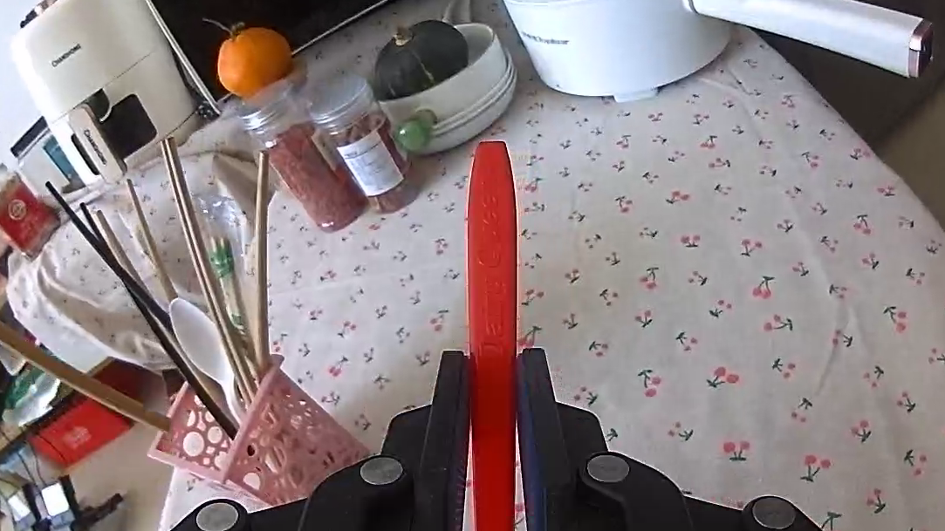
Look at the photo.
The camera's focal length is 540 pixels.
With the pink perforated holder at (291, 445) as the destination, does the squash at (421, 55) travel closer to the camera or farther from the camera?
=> closer
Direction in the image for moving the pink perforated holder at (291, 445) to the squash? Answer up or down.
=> up
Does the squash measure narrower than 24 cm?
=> yes
